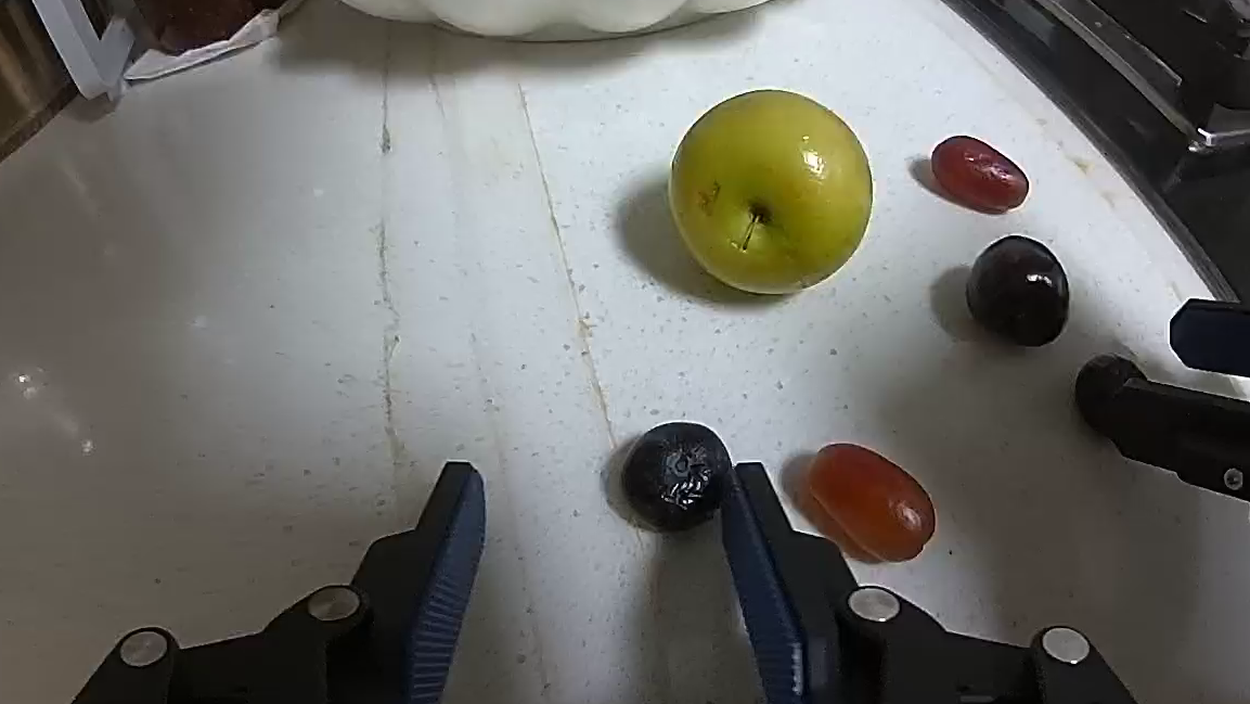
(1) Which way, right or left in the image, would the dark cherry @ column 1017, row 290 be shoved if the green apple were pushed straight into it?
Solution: right
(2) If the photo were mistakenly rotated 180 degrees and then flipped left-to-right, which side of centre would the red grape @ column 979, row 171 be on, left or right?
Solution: right
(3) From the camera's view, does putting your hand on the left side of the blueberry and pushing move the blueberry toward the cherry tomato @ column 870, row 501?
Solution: yes
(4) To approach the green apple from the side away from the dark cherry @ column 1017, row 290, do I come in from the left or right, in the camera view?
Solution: left
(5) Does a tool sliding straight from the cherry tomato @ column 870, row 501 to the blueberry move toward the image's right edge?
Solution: no
